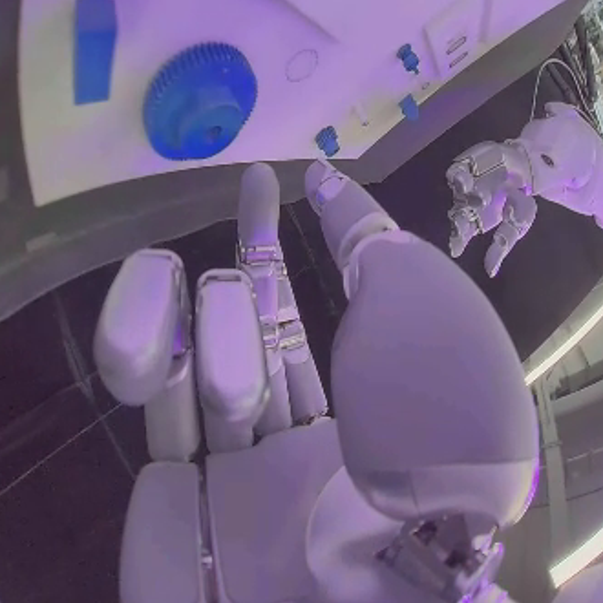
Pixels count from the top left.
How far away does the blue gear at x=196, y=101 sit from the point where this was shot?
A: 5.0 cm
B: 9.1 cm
B
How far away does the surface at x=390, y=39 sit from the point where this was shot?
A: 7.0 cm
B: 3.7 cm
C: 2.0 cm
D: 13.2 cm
D
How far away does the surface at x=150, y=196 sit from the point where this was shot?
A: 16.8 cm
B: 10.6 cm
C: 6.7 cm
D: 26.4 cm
A
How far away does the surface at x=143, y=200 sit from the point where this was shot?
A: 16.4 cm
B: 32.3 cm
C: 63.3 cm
A
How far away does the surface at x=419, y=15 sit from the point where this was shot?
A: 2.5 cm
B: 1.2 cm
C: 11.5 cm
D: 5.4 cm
C
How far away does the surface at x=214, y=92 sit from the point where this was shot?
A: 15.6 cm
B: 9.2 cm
B
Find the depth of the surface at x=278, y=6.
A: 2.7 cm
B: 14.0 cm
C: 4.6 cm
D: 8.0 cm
D
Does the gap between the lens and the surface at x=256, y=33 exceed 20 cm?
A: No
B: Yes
A
